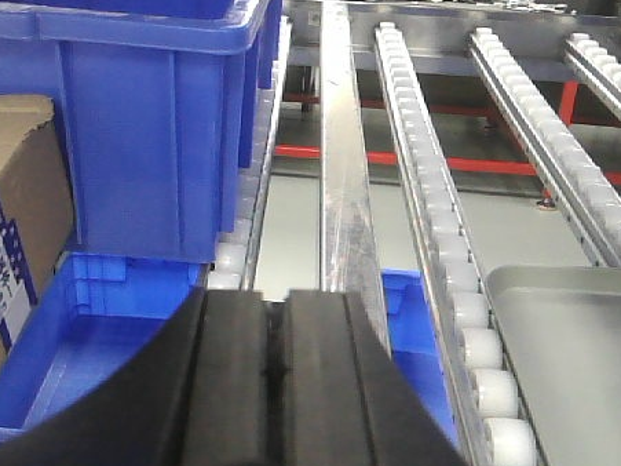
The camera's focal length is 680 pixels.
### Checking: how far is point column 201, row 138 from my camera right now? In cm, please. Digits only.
39.9

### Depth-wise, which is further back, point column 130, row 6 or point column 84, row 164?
point column 130, row 6

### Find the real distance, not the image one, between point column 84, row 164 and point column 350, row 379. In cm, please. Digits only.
34.9

